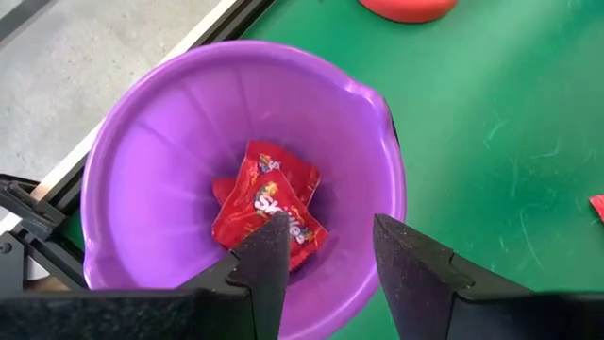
Question: Give the horizontal offset in the image from the fingertips to the red pack at (262,196).
Answer: Estimate: 0.042 meters to the left.

Question: How much more must the gripper move forward for its fingers to be level with the red pack at (262,196)?
Answer: The red pack at (262,196) is 0.116 meters ahead.

